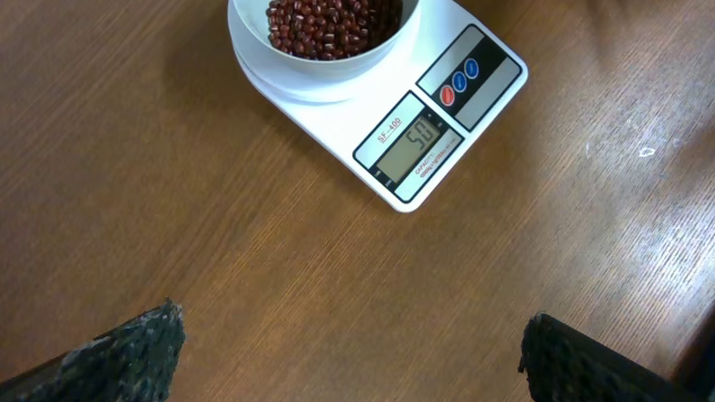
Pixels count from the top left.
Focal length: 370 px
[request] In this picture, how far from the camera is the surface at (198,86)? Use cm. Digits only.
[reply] 30.9
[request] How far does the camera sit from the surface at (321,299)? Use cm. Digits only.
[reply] 27.8
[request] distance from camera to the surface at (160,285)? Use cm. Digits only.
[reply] 28.4
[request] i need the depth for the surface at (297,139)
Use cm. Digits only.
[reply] 29.8
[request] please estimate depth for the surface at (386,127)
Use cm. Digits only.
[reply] 27.5
